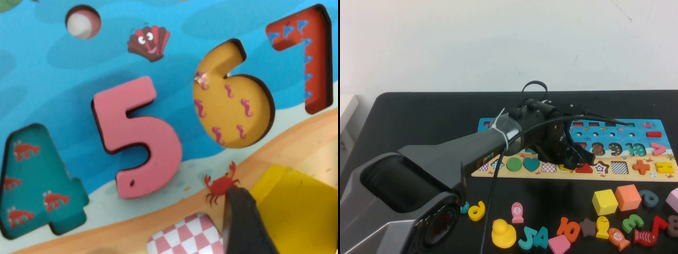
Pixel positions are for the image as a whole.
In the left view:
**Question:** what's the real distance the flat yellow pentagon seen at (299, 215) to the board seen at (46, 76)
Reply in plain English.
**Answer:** ~96mm

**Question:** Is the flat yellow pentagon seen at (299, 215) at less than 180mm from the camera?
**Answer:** yes

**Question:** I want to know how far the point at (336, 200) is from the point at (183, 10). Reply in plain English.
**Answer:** Somewhere around 85mm.

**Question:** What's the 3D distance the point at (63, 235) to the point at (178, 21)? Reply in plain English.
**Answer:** About 84mm apart.

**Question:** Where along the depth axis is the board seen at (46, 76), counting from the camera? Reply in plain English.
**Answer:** I'd estimate 113mm.

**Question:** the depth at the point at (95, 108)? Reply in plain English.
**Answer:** 109mm, roughly.

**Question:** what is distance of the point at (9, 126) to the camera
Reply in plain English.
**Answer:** Roughly 110mm.

